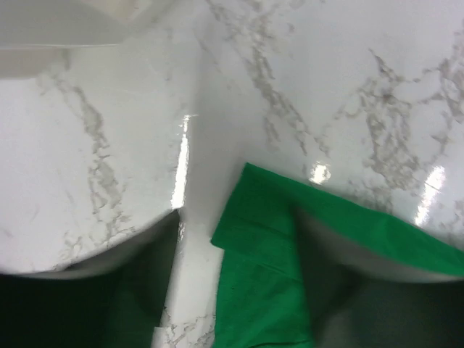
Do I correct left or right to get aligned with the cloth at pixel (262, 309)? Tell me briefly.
Relative to the end effector, the cloth at pixel (262, 309) falls on the right.
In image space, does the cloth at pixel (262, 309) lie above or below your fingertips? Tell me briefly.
The cloth at pixel (262, 309) appears below the fingertips in the image.
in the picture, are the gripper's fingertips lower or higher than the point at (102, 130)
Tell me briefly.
The gripper's fingertips are lower in the picture.
